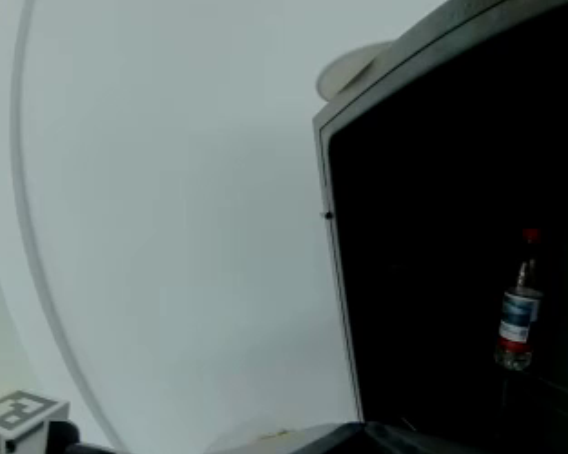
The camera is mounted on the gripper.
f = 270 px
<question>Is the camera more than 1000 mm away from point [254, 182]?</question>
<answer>No.</answer>
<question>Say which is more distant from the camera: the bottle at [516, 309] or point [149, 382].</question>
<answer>point [149, 382]</answer>
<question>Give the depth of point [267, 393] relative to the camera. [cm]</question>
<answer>58.6</answer>
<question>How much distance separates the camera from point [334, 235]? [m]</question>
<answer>0.297</answer>
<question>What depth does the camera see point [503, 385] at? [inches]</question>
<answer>11.8</answer>
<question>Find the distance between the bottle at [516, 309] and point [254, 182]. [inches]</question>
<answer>20.7</answer>
